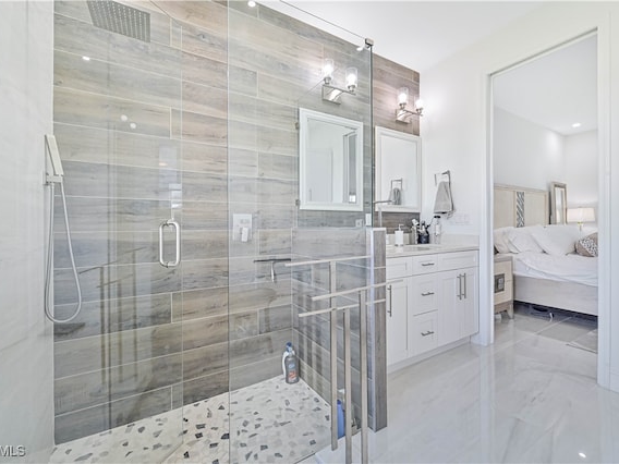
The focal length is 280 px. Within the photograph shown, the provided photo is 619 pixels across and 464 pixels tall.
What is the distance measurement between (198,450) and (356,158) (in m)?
1.91

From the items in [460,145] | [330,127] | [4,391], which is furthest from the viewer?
[460,145]

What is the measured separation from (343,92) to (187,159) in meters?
1.16

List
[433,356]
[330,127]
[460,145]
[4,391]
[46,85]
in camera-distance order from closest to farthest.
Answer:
1. [4,391]
2. [46,85]
3. [330,127]
4. [433,356]
5. [460,145]

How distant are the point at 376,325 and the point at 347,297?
24 cm

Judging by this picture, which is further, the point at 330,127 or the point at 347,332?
the point at 330,127

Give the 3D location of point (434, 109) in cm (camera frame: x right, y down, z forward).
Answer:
(129, -128, 294)

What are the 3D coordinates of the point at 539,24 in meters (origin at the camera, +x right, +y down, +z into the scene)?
(1.79, -1.62, 2.24)

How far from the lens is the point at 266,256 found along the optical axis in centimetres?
140

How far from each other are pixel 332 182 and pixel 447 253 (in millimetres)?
1194

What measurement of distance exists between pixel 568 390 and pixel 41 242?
10.1 ft

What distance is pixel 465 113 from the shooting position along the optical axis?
2.68 meters

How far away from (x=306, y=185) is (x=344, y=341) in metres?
0.93

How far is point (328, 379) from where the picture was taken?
137cm

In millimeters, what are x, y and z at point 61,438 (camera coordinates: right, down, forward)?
(-1192, 991, 1281)

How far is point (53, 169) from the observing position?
1.27 m

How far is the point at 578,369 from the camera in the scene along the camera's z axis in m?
2.08

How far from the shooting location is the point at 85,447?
4.22 ft

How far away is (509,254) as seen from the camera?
339cm

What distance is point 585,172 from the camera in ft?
16.6

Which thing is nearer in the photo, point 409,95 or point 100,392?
point 100,392

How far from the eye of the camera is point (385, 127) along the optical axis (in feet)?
9.05

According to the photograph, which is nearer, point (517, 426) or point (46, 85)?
point (46, 85)
